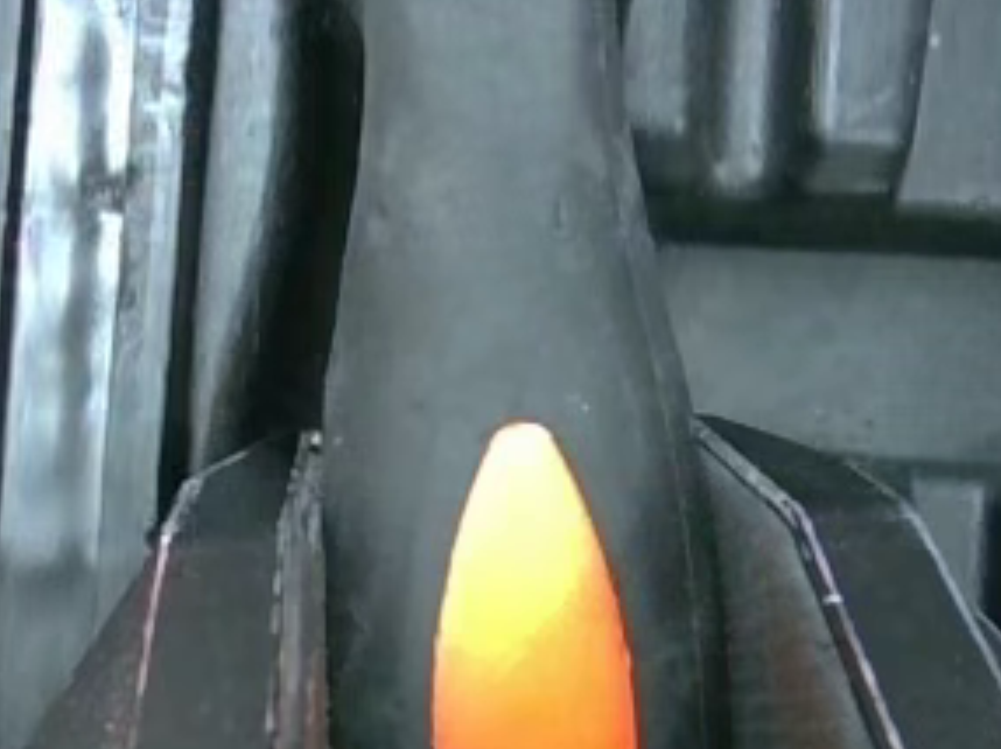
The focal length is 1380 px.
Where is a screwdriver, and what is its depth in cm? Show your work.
Position in the image: (495, 96)
Edge pixels: (324, 508), (702, 494)
Span in pixels = sqrt((702 - 324)^2 + (508 - 494)^2) = 378 px
Physical span: about 2.3 cm
Depth = focal length * physical span / span in pixels = 1380 * 2.3 / 378 = 8.4 cm
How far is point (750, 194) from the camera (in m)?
0.11
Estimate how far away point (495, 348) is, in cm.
8.4
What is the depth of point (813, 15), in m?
0.10
